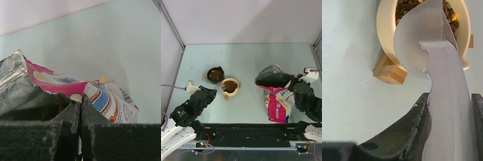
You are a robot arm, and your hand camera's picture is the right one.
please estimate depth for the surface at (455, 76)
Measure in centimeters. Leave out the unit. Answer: 14.2
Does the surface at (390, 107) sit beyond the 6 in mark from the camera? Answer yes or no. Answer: yes
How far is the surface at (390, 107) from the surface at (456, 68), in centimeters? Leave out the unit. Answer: 20.2
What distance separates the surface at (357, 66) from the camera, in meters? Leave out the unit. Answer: 0.314
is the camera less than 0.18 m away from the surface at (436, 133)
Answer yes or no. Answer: yes
